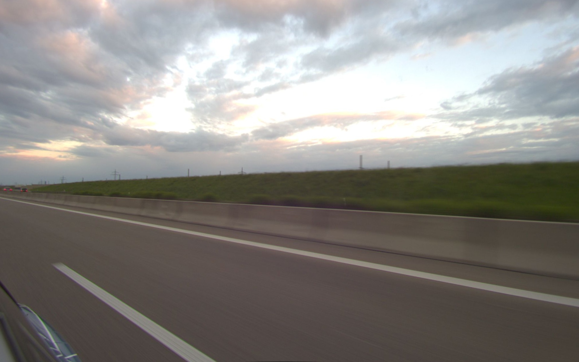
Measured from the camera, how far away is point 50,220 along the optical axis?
1422 centimetres

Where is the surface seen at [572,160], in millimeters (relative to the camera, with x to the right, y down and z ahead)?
(23255, -1516, 24312)

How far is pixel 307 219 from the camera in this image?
26.2 ft

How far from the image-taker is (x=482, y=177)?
26.6 m

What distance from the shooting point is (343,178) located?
119 ft

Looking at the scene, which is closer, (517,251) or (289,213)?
(517,251)

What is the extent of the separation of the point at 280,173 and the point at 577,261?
40951 millimetres

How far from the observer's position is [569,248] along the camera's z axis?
4619mm

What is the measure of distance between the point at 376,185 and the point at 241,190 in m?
21.3

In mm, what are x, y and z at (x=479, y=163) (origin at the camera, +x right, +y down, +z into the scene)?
(18220, -1542, 28206)

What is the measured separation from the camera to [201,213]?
11198 mm

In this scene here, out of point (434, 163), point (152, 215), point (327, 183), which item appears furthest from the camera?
point (327, 183)

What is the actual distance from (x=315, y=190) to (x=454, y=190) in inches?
585

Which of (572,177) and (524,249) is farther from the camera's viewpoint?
(572,177)

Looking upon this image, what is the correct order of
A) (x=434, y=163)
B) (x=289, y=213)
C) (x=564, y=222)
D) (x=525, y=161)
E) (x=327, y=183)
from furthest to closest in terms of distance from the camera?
1. (x=327, y=183)
2. (x=434, y=163)
3. (x=525, y=161)
4. (x=289, y=213)
5. (x=564, y=222)

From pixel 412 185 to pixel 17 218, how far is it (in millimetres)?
29786

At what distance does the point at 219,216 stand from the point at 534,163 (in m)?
28.1

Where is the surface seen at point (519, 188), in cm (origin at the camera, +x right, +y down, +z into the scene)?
(1849, 68, 2373)

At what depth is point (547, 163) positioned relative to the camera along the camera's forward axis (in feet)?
81.5

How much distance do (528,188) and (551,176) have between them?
210 cm

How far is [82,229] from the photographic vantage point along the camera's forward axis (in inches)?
426

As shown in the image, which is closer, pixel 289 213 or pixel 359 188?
pixel 289 213

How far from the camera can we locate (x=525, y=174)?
81.1 feet
